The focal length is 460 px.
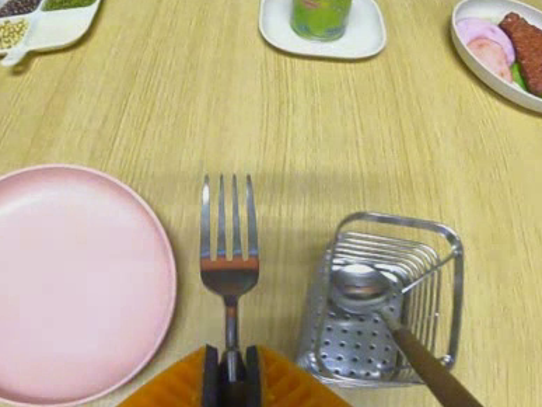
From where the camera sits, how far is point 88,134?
1.260ft

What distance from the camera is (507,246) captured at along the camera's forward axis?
1.148 ft

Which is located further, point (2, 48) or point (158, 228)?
point (2, 48)

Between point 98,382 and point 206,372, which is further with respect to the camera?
point 98,382

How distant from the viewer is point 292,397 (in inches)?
4.48

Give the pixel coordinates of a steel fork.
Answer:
[230, 247]

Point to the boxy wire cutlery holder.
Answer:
(397, 303)

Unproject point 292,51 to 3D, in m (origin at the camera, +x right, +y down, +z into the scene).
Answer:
(0.023, -0.176, 0.442)

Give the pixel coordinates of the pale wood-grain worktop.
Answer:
(165, 93)

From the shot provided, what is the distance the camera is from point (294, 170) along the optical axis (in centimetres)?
37.7

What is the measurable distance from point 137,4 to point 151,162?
0.265 metres

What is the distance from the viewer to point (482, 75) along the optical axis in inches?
16.63

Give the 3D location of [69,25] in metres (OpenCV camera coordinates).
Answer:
(-0.222, -0.224, 0.439)

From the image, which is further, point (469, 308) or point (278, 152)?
point (278, 152)

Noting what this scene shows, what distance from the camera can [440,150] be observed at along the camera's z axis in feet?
1.296

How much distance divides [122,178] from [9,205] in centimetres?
9.9

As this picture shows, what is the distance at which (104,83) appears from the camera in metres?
0.416

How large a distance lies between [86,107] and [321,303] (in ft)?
0.966

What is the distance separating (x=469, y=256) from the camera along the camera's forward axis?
0.345 m

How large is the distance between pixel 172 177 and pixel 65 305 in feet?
0.476
